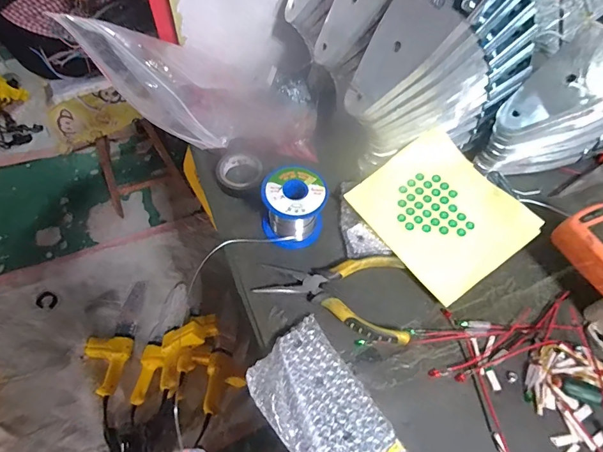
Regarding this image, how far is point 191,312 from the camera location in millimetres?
1073

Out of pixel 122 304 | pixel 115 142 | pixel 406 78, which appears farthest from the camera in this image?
pixel 115 142

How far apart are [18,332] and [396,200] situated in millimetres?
1269

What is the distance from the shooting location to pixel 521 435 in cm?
33.2

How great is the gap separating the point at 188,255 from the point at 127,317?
0.282m

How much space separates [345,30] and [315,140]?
0.453 ft

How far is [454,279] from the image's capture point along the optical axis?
0.387 meters

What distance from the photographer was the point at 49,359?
1.084m

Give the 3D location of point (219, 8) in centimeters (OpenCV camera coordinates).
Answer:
(-10.0, -26.4, 45.3)

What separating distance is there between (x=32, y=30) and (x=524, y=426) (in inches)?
42.53

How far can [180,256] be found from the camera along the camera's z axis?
1283mm

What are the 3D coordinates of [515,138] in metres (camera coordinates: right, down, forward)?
(0.227, -0.093, 0.422)

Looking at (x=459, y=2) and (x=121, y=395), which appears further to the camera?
(x=121, y=395)

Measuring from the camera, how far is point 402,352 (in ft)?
1.189

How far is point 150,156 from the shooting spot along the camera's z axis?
1.481m

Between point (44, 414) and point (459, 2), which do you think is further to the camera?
point (44, 414)

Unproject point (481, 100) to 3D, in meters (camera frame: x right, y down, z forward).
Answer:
(0.184, -0.129, 0.404)

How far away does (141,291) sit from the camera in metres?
1.166

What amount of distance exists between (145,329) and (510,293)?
1019mm

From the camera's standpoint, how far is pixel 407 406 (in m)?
0.337

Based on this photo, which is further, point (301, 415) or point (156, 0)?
point (156, 0)

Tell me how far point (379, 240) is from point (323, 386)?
0.159 meters

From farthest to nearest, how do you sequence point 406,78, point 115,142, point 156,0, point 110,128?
1. point 115,142
2. point 110,128
3. point 156,0
4. point 406,78
